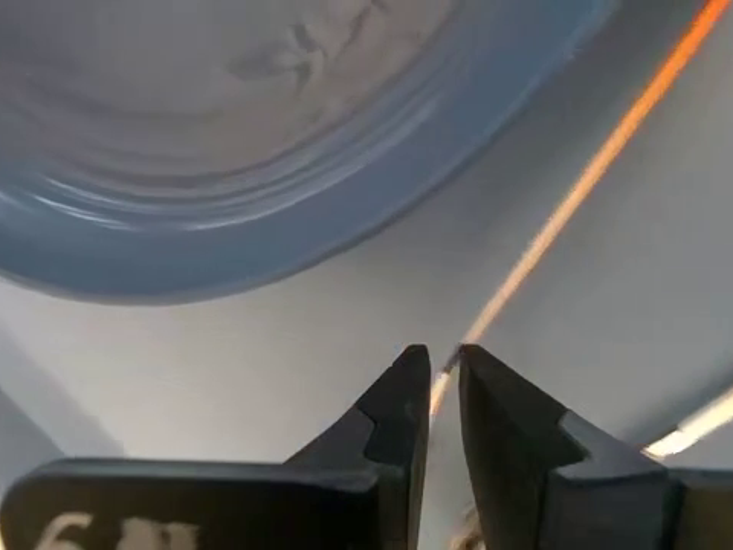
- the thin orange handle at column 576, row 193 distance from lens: 0.101 m
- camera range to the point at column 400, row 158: 0.109 m
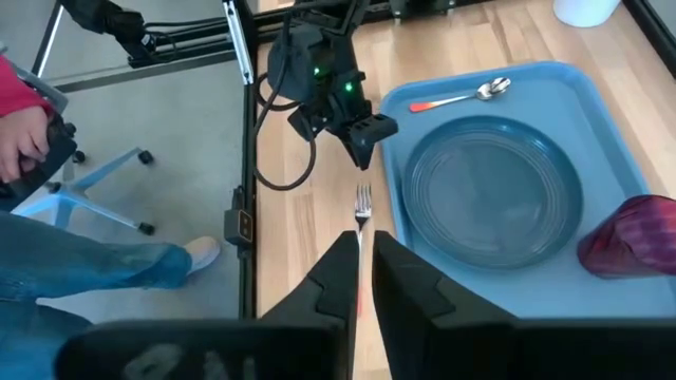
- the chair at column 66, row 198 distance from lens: 1.344 m
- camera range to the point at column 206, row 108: 1.818 m
